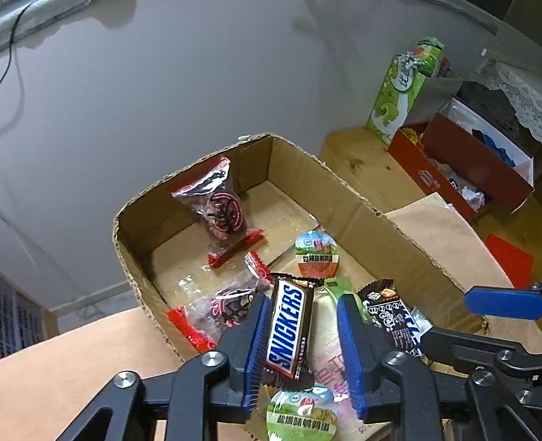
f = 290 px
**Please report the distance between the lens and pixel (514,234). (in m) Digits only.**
0.634

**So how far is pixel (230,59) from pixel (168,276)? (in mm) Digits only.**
414

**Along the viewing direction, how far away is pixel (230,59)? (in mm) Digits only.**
474

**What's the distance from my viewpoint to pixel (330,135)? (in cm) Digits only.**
77.2

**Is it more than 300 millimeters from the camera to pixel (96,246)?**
Yes.

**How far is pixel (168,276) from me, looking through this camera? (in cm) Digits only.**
23.2

